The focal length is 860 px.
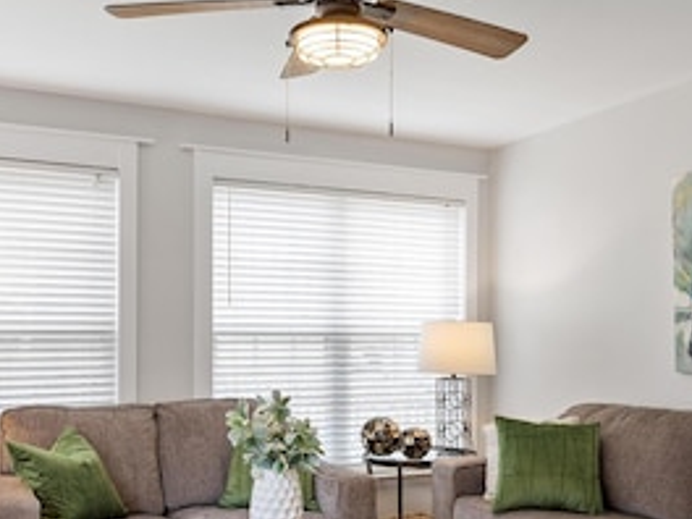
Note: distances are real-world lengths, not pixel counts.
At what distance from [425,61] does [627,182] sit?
1.35m

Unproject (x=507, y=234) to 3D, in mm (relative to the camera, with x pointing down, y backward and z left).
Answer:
(-143, -5394, -997)

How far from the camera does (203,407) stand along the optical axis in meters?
4.16

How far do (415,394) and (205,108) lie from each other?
2.12 m

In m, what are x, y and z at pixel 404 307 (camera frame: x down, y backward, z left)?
(0.31, -5.29, -0.36)

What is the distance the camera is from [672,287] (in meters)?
4.19

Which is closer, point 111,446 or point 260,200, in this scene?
point 111,446

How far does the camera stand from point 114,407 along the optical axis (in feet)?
13.1

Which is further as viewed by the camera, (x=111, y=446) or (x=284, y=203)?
(x=284, y=203)

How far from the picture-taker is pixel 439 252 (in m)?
5.41

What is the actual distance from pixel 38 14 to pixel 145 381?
1.91 m

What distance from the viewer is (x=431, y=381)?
538 centimetres

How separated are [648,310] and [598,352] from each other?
408mm

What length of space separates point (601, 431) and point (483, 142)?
2.10 meters

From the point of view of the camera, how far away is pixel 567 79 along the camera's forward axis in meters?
4.17

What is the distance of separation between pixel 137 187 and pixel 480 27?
8.07 feet

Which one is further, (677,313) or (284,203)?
(284,203)

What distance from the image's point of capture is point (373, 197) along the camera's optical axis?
5.20 meters

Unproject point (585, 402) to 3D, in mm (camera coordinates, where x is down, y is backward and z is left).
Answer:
(779, -4642, -1295)

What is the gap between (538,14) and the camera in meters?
3.35

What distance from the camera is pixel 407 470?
5123 mm
